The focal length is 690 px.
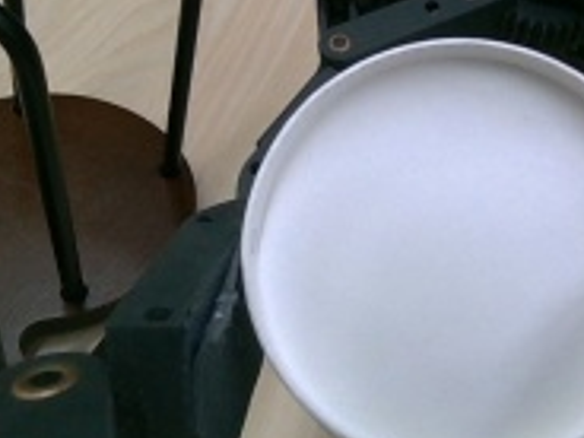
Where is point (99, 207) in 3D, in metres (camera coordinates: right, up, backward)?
(-0.070, 0.004, -0.268)

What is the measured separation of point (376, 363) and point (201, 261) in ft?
0.08

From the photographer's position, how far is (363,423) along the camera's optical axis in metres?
0.08

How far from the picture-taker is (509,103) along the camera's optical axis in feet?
0.27

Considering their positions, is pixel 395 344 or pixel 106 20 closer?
pixel 395 344

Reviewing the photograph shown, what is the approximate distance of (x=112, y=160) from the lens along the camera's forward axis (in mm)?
283

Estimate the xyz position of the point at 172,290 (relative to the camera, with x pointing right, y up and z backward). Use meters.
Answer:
(-0.013, -0.008, -0.079)

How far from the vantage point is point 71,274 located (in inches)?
9.07

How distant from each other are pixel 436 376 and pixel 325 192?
0.03m

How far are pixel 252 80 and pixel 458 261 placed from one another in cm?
27.3

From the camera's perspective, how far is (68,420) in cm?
6.5

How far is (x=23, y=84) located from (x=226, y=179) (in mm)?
140

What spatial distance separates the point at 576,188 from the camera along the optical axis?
8.1cm

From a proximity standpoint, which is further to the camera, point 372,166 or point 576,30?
point 576,30

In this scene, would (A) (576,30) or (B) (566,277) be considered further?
(A) (576,30)

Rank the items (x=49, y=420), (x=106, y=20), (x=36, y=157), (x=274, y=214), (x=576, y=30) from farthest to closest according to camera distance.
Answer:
(x=106, y=20) > (x=36, y=157) > (x=576, y=30) > (x=274, y=214) > (x=49, y=420)

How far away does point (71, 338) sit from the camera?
0.805 ft

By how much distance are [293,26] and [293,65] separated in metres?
0.03

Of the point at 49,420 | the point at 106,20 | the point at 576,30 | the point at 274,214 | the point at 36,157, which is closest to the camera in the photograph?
the point at 49,420

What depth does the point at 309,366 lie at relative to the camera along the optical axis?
0.273ft

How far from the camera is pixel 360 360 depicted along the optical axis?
8.3 cm

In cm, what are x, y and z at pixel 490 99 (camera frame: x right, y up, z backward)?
(2.5, 1.5, -8.3)

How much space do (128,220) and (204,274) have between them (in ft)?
0.63
